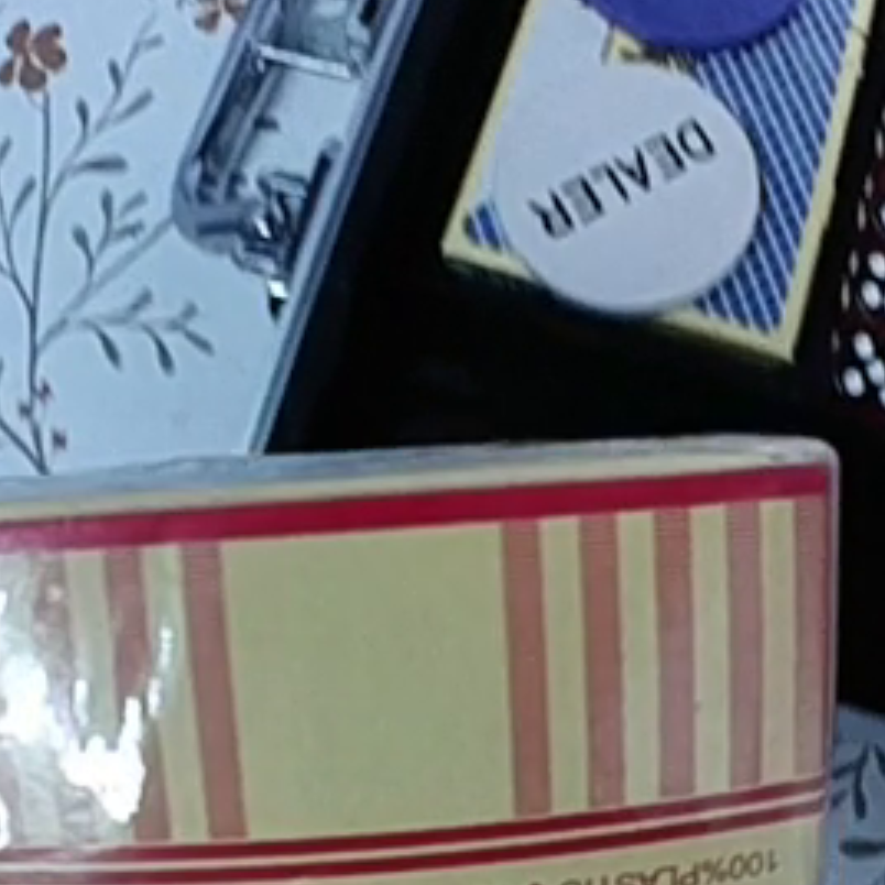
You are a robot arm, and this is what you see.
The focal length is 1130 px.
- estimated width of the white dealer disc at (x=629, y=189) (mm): 46
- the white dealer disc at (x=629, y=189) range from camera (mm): 187
